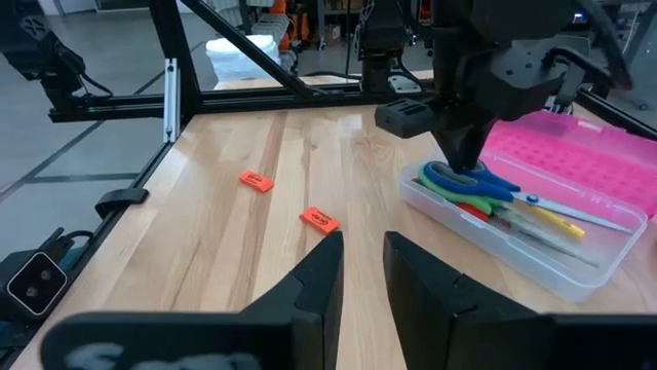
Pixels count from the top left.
### How much extra depth does the spot at (332, 149) have over the spot at (462, 295)?
44.7cm.

### depth of the spot at (343, 152)
50.1cm.

### From the camera, how far is the spot at (182, 309)?
29.6cm.

